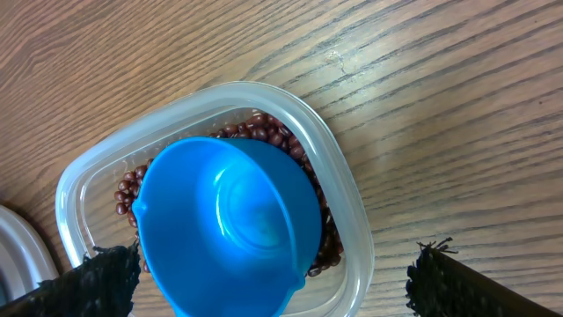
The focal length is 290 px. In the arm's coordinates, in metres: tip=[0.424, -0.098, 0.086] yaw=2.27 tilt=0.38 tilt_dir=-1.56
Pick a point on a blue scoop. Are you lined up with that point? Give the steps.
Blue scoop: at (225, 206)
Going straight down, the gripper lands at: (293, 236)
Offset right in the image ≈ -0.052 m
Offset up in the image ≈ -0.007 m (measured parallel to the ground, though from here the point appears above the landing spot)
Image right, in the arm's axes = (cos(yaw), sin(yaw)) = (cos(2.27), sin(2.27)) = (-0.644, 0.765)
Image up, in the arm's axes = (-sin(yaw), cos(yaw)) = (-0.765, -0.644)
Move = offset right × image right + offset up × image up = -0.052 × (-0.644, 0.765) + (-0.007) × (-0.765, -0.644) = (0.039, -0.035) m
Target = tip + move = (0.424, -0.098) + (0.039, -0.035) = (0.463, -0.133) m
Length of the move = √(0.039² + (-0.035)²) = 0.052 m
Lined up (within 0.02 m)? 0.052 ≥ 0.02, so no
